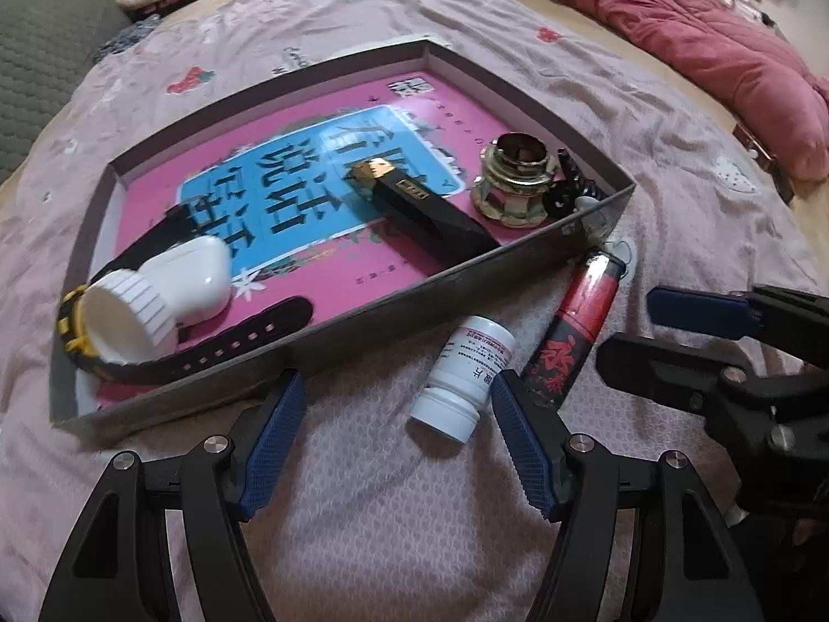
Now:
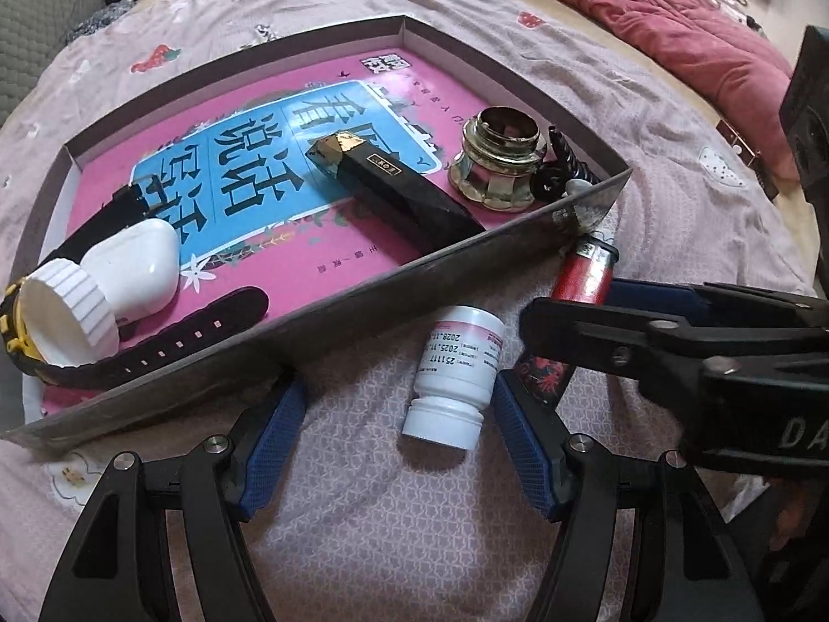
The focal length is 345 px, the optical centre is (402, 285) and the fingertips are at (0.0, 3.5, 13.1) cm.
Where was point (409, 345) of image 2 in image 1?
[434, 347]
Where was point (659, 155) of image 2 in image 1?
[672, 165]
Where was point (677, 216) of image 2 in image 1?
[687, 224]
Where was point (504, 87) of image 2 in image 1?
[521, 110]
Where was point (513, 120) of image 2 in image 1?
[526, 144]
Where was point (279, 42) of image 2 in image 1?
[312, 68]
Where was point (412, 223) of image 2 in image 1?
[437, 240]
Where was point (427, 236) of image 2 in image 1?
[450, 251]
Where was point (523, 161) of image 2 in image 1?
[535, 183]
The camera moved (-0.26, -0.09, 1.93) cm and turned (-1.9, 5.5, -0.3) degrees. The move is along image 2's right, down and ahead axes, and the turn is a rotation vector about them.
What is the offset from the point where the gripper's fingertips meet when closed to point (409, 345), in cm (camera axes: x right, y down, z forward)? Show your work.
In image 1: (434, 347)
Lens distortion: small
Corrected for the turn = (434, 347) rotated by (1.9, -5.5, 0.3) degrees = (400, 335)
Disparity in y = 335 − 345 = -10 px
Pixels from centre = 335 − 285 = 50 px
Depth = (focal length × move down − pixels from centre × move ahead) ÷ disparity = (345 × (-0.09) − 50 × 1.93) ÷ (-10) = (-31.05 − 96.5) ÷ (-10) = -127.55 ÷ (-10) = 12.8 cm
Right of the camera = (x − centre x) × depth ÷ focal length = (409 − 402) × 12.8 ÷ 345 = 0.3 cm
Down from the camera = (y − centre y) × depth ÷ focal length = (345 − 285) × 12.8 ÷ 345 = 2.2 cm
From the fingertips = (right, down, depth) − fingertips = (0.3, 2.2, 12.8) − (0.0, 3.5, 13.1) = (0.3, -1.3, -0.3) cm
Between the fingers? maybe
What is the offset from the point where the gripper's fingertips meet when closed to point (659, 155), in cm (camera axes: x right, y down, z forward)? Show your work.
In image 1: (672, 165)
Lens distortion: too large to triangulate
Depth ≈ 21.0 cm
Right of the camera ≈ 21.2 cm
Down from the camera ≈ -10.7 cm
From the fingertips = (right, down, depth) − fingertips = (21.2, -10.7, 21.0) − (0.0, 3.5, 13.1) = (21.2, -14.2, 7.9) cm
Between the fingers? no
